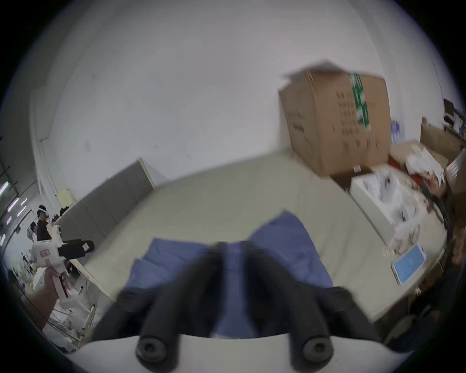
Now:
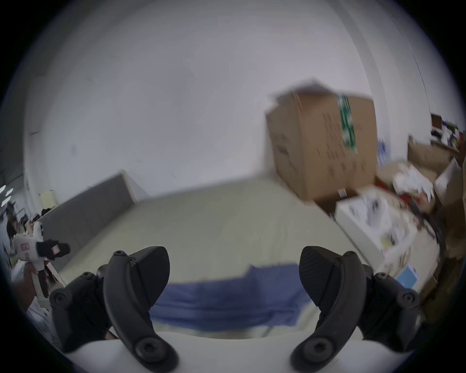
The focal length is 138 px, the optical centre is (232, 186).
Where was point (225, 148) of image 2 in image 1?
[240, 127]
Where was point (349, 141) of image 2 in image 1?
[363, 119]
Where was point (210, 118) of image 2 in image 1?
[223, 99]
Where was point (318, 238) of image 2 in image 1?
[335, 211]
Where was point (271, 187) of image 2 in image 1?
[288, 163]
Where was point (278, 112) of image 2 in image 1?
[291, 90]
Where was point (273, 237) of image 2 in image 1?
[293, 210]
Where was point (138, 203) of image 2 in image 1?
[157, 188]
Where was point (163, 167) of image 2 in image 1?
[180, 150]
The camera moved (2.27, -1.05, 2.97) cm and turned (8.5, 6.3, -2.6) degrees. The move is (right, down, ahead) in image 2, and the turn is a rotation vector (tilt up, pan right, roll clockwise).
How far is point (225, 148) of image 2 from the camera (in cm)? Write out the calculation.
In image 1: (240, 127)
Lens distortion: small
With the camera's turn undone = (240, 127) rotated by (-8.5, -6.3, 2.6) degrees = (227, 150)
Disparity in x = 227 - 225 = 2 px, too small to triangulate
Estimated depth ≈ 111.5 cm
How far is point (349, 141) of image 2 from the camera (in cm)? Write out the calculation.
In image 1: (363, 119)
Lens distortion: too large to triangulate
Estimated depth ≈ 47.4 cm
